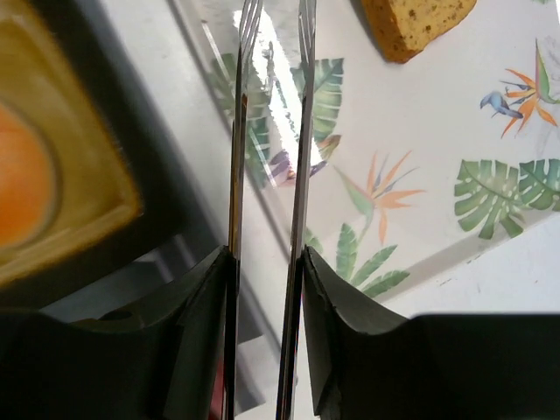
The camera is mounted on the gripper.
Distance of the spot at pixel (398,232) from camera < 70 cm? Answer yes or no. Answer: yes
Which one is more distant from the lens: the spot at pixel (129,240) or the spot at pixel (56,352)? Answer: the spot at pixel (129,240)
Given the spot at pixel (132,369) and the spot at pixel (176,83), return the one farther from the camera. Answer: the spot at pixel (176,83)
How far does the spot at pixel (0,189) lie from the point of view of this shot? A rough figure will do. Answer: 20 cm
